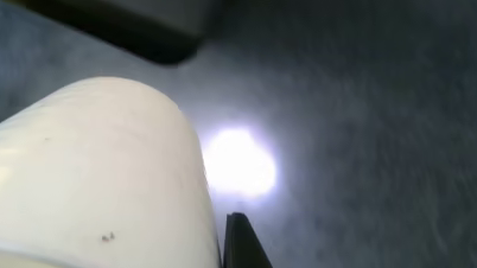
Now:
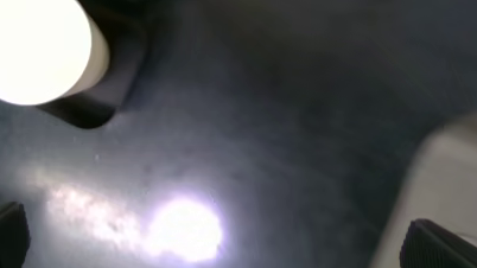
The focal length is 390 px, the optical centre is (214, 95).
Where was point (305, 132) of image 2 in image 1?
[438, 69]
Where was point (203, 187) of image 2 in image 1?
[302, 140]
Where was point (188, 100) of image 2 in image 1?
[283, 31]
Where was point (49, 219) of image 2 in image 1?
hidden
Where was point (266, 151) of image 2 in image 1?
[384, 94]
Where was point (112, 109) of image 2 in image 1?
[189, 42]
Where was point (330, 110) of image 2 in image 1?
[474, 40]
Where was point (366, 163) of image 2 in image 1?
out of view
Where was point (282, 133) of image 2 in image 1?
[407, 71]
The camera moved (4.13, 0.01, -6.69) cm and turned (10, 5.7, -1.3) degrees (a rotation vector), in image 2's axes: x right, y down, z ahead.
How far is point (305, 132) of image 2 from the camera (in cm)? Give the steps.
Same point in image 1: (438, 69)
Lens distortion: small
Corrected for the turn = (438, 69) rotated by (-10, -5.7, 1.3) degrees = (390, 141)
Parallax in x = 390 - 305 = 85 px
Pixels from centre = 390 - 214 = 176 px
Depth = (focal length · move right - pixels from centre · move ahead) / parallax = (390 · 4.13 - 176 · (-6.69)) / 85 = (1610.7 - (-1177.44)) / 85 = 2788.14 / 85 = 32.8 cm
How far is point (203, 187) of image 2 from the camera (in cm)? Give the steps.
Same point in image 1: (302, 140)
Lens distortion: small
Corrected for the turn = (302, 140) rotated by (-10, -5.7, 1.3) degrees = (263, 211)
Parallax in x = 263 - 203 = 60 px
Pixels from centre = 263 - 214 = 49 px
Depth = (focal length · move right - pixels from centre · move ahead) / parallax = (390 · 4.13 - 49 · (-6.69)) / 60 = (1610.7 - (-327.81)) / 60 = 1938.51 / 60 = 32.3 cm
